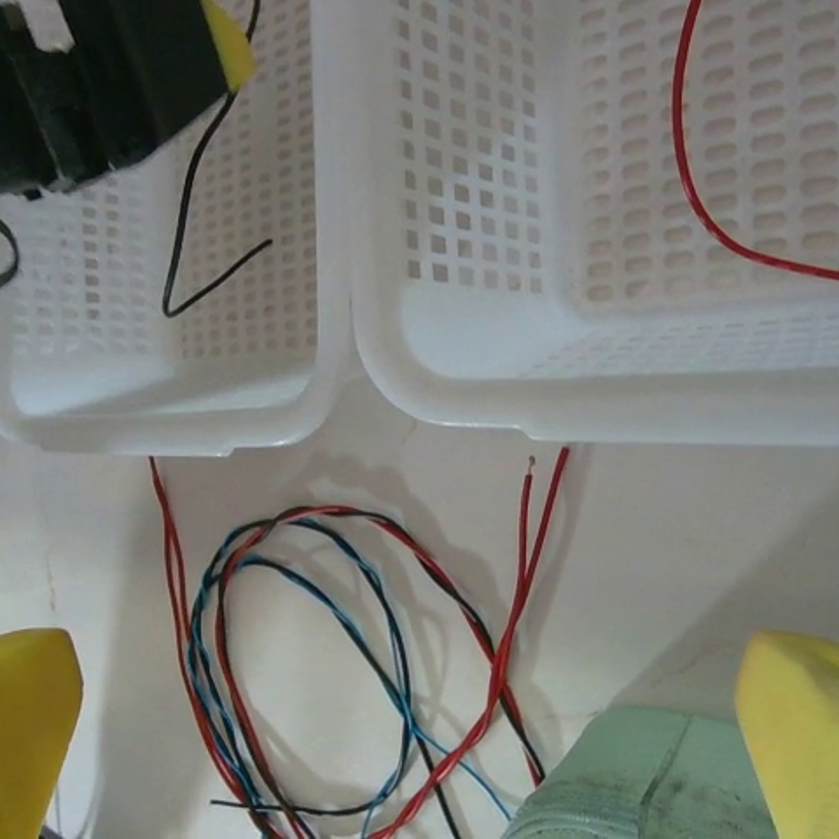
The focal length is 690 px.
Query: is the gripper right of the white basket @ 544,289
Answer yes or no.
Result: no
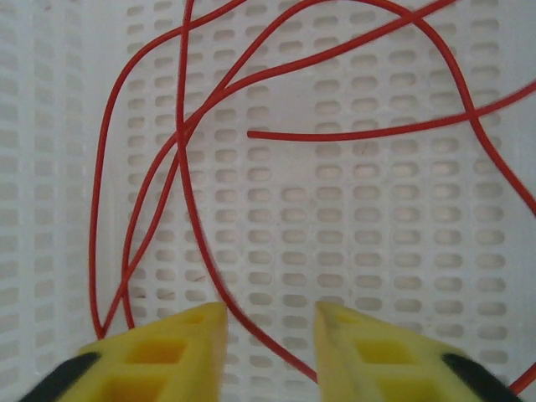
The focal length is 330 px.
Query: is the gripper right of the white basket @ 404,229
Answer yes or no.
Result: no
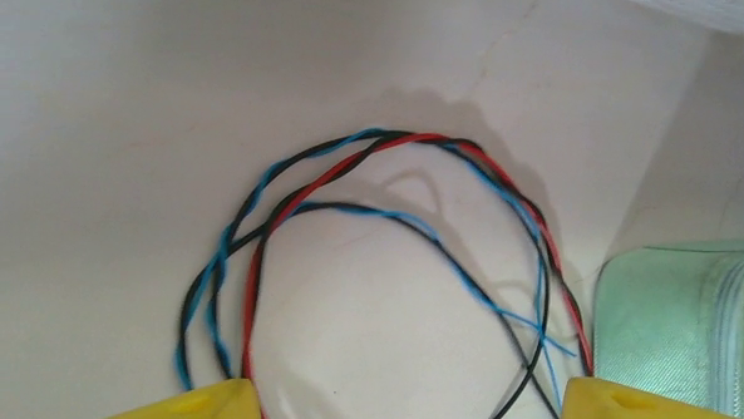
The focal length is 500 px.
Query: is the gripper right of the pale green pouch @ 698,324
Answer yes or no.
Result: no
